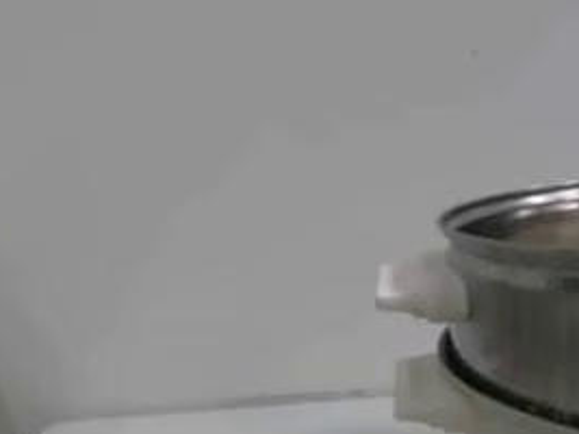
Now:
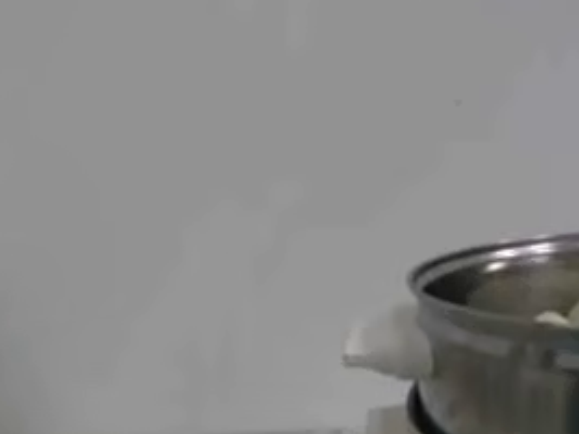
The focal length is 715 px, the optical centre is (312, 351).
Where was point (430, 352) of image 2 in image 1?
[464, 292]
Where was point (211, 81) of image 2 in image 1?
[222, 38]
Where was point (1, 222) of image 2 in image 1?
[13, 188]
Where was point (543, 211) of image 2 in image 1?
[564, 166]
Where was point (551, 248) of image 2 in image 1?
out of view
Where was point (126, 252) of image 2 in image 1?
[141, 216]
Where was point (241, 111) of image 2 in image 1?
[254, 68]
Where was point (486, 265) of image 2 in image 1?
[516, 212]
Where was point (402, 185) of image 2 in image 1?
[418, 140]
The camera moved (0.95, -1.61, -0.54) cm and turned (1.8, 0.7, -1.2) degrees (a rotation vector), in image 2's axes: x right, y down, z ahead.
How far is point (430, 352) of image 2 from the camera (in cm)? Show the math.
Same point in image 1: (464, 292)
Lens distortion: small
Without the rotation = (464, 292) rotated by (-1.8, -0.7, 1.2) degrees = (456, 318)
Shift in y = 318 - 352 = -34 px
Pixels from centre = 318 - 351 = -33 px
Depth = (focal length × move down - pixels from centre × move ahead) / shift = (715 × (-1.61) - (-33) × (-0.54)) / (-34) = (-1151.15 - 17.82) / (-34) = -1168.97 / (-34) = 34.4 cm
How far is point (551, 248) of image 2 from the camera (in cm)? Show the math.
Same point in image 1: out of view, so can't triangulate
Depth ≈ 47.7 cm
